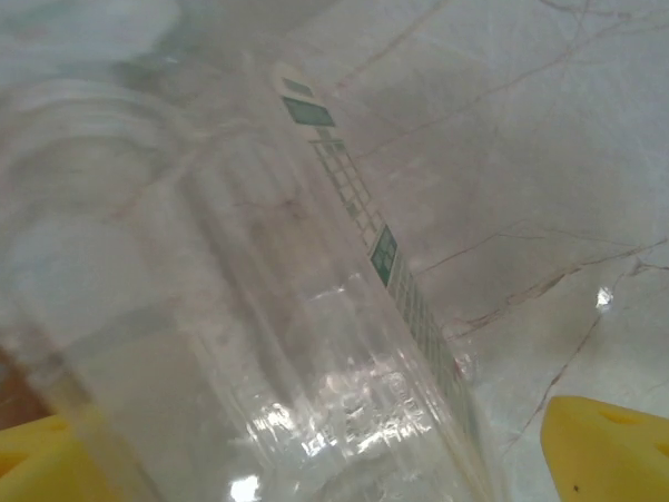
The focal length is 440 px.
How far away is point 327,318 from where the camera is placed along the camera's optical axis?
0.11m

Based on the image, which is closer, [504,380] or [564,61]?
[564,61]

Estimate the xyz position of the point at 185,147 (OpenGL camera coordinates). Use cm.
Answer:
(-3.7, 2.6, -10.8)

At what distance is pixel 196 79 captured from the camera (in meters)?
0.10

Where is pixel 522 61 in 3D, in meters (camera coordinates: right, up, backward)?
(0.039, 0.039, -0.090)

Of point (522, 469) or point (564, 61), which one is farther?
point (522, 469)

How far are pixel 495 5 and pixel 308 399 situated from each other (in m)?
0.10

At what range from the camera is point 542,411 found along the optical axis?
11.0cm

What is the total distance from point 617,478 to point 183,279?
0.10m

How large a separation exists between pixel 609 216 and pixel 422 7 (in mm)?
60

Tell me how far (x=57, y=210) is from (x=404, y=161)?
9.2 centimetres

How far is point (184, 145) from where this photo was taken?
0.353 feet

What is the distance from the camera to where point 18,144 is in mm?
113

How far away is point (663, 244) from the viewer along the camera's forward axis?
9.4 centimetres

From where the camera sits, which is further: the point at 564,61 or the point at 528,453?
the point at 528,453

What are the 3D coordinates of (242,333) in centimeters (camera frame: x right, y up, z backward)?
(-2.4, -2.1, -11.2)

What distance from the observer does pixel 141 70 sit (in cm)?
10.5

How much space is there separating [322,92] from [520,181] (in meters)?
0.05

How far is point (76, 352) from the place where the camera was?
118mm

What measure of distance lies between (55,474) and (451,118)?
0.10 m

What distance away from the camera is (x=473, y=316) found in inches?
4.20
